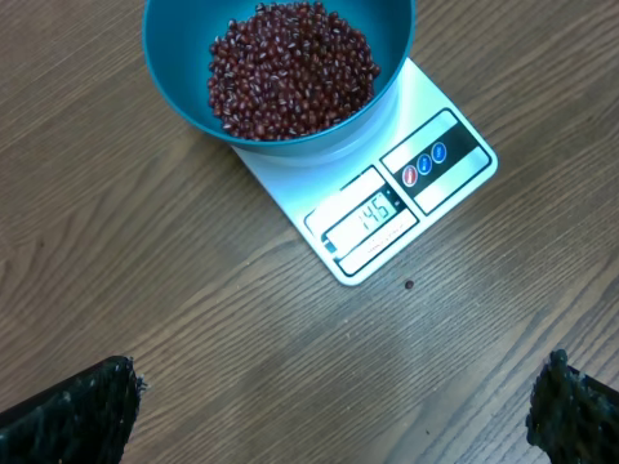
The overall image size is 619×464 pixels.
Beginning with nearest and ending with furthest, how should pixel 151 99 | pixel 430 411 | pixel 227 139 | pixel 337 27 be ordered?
pixel 227 139
pixel 430 411
pixel 337 27
pixel 151 99

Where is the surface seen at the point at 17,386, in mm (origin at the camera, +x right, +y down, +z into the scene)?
(-221, 117, 334)

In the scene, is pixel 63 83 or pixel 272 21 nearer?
pixel 272 21

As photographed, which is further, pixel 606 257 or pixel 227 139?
pixel 606 257

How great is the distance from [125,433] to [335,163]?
245mm

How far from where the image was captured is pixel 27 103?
387mm

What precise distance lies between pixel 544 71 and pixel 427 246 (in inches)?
7.01

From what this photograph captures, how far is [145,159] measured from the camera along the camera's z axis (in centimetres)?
36.0

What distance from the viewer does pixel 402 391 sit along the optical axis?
0.294 metres

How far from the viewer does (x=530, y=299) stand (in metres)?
0.294

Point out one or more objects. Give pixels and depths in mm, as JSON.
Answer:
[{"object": "bowl", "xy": [173, 77], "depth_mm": 277}, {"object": "scale", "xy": [445, 156], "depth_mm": 307}]

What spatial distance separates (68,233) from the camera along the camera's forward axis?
35.5 centimetres

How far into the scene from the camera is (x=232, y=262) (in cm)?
33.1

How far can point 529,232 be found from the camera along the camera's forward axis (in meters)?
0.304

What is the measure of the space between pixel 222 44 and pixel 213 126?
0.236ft

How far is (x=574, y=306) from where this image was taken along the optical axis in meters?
0.289

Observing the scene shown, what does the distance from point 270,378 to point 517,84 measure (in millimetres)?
304

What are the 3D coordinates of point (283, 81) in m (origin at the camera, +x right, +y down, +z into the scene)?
(-0.018, -0.105, 0.296)
